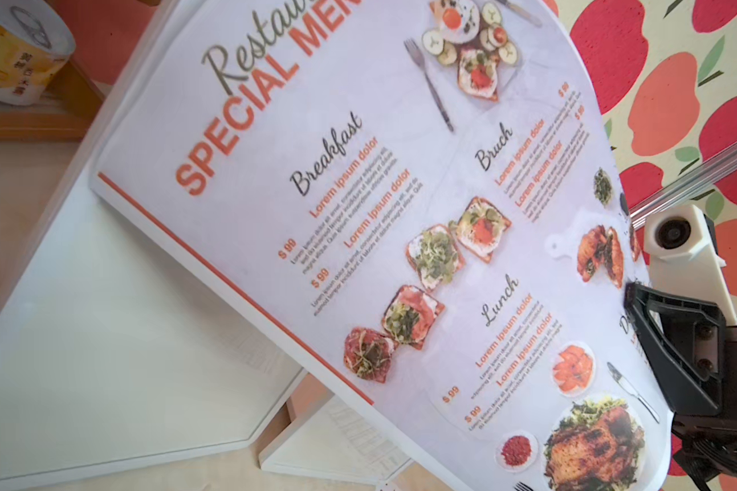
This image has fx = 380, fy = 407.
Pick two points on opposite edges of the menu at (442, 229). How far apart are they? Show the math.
True size: about 18.9 cm
Opposite edges: (320, 375), (582, 64)
Size in the image = sqrt((582 - 320)^2 + (375 - 64)^2) = 407 px
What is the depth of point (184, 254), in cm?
14.8
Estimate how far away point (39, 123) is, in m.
0.336
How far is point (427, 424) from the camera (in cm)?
16.6
